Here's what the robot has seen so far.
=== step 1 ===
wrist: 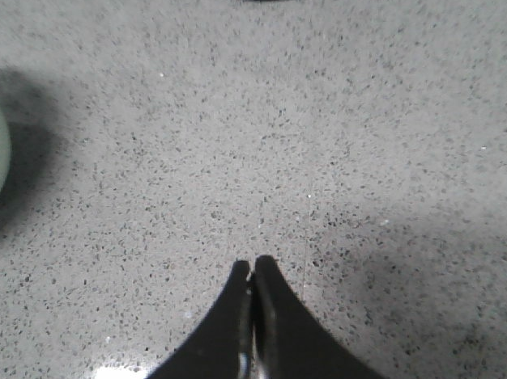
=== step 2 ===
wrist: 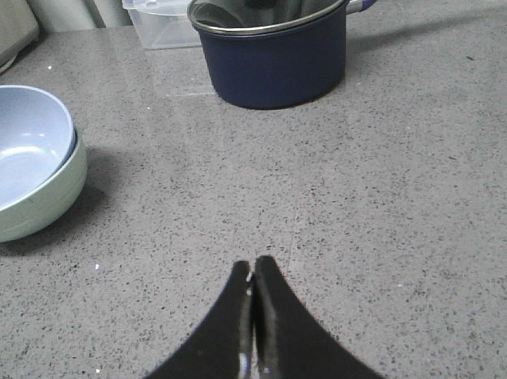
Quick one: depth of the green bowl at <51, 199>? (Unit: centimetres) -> Roughly 30.9 centimeters
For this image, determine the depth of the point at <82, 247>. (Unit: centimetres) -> Roughly 32.4 centimeters
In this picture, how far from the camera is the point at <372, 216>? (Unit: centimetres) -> Roughly 30.1 centimeters
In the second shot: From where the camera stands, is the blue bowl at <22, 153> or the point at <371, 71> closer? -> The blue bowl at <22, 153>
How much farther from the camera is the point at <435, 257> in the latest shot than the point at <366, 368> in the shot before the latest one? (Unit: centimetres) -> 20.4 centimeters
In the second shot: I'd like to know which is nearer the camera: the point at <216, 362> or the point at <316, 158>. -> The point at <216, 362>
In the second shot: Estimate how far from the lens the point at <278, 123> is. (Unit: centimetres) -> Roughly 40.8 centimeters
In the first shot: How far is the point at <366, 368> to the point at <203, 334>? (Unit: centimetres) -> Roughly 3.0 centimeters
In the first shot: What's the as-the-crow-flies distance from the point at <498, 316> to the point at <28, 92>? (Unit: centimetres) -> Roughly 32.6 centimeters
